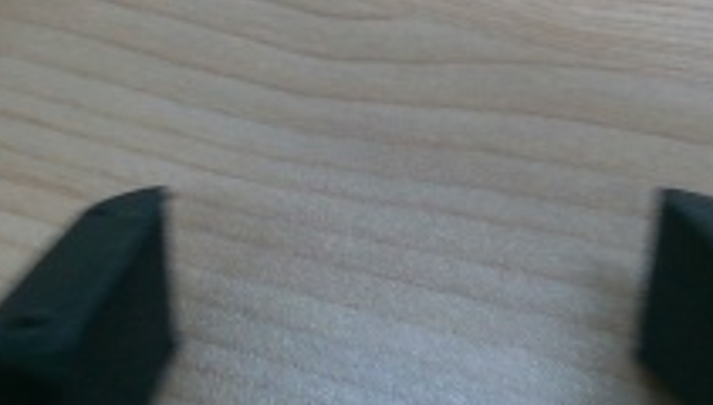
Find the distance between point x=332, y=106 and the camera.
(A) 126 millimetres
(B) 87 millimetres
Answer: (A)
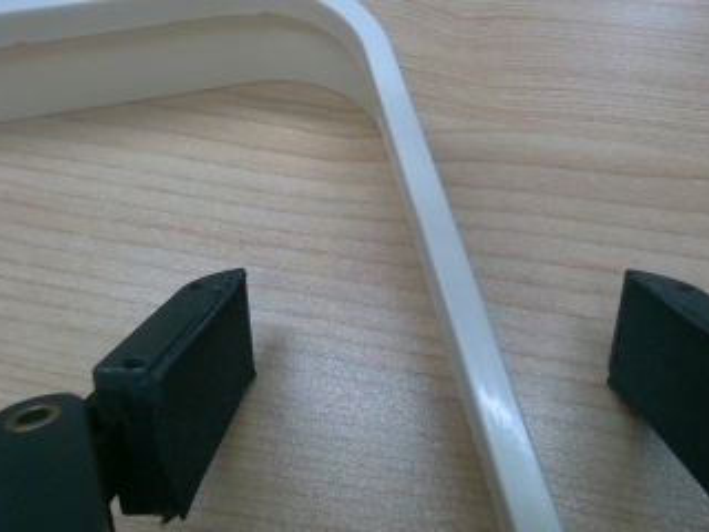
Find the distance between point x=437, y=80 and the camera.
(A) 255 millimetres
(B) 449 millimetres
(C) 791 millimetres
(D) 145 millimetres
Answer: (D)
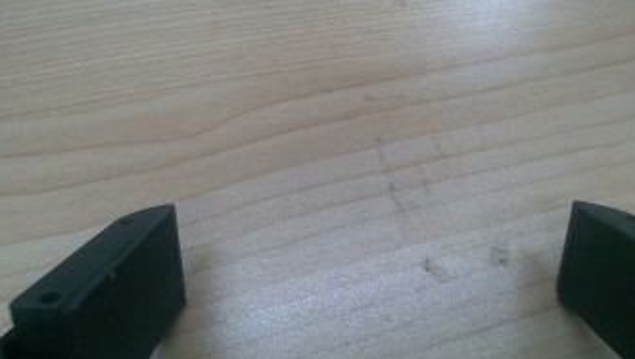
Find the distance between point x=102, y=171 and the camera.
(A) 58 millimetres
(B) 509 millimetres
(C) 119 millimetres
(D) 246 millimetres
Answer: (C)
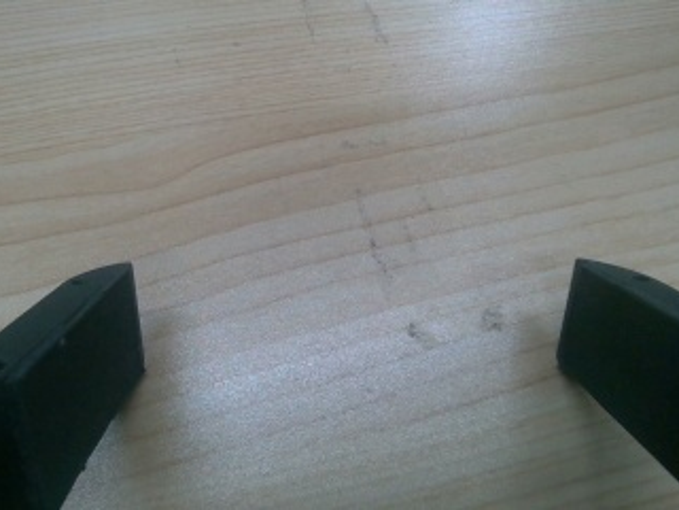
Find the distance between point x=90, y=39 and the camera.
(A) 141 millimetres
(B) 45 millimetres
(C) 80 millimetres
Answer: (A)
